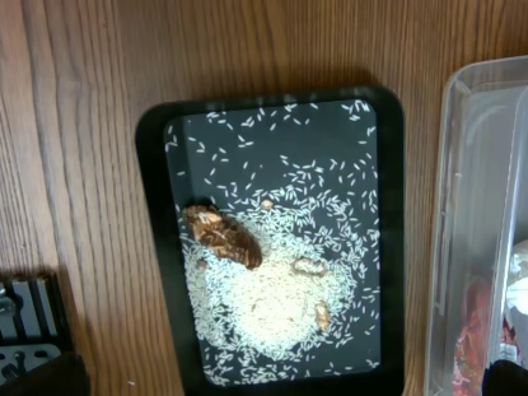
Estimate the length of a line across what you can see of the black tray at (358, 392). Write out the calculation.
Actual size ≈ 20.5 cm
Edges: (161, 267), (402, 246)
Size in the image = √((402 - 161)² + (267 - 246)²) = 242 px
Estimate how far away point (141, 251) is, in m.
0.35
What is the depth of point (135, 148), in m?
0.32
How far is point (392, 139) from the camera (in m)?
0.32
